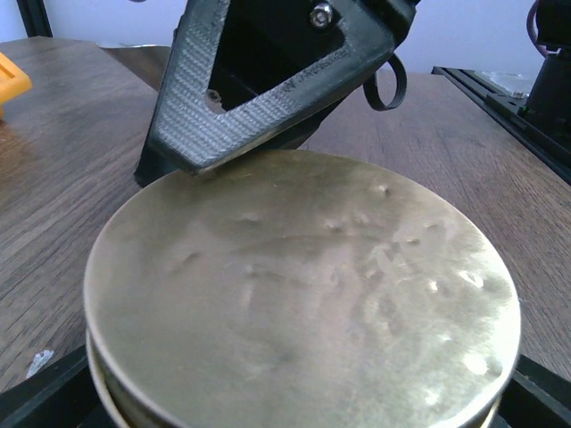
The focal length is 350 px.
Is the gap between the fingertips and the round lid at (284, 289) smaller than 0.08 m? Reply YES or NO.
YES

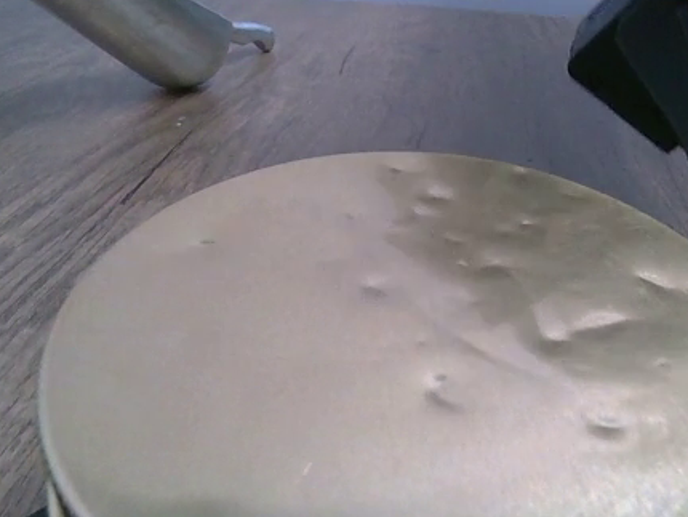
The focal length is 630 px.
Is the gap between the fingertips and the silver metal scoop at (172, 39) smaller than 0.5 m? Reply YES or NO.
YES

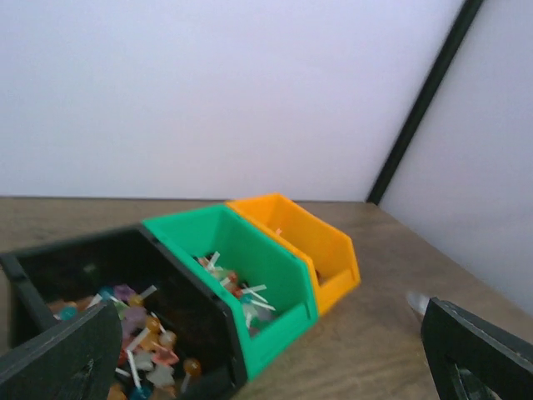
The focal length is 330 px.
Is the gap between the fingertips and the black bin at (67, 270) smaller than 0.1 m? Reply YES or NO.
NO

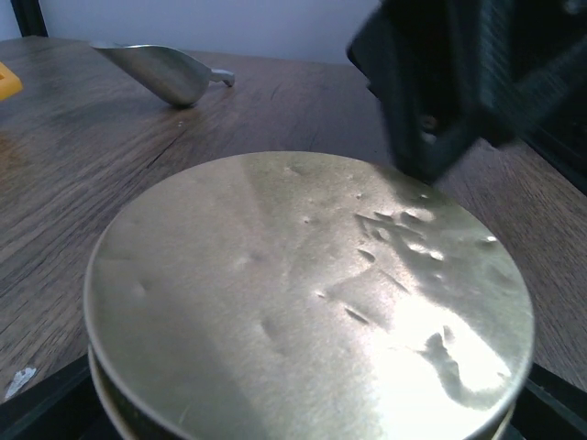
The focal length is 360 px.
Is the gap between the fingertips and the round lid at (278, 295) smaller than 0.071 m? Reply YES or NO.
YES

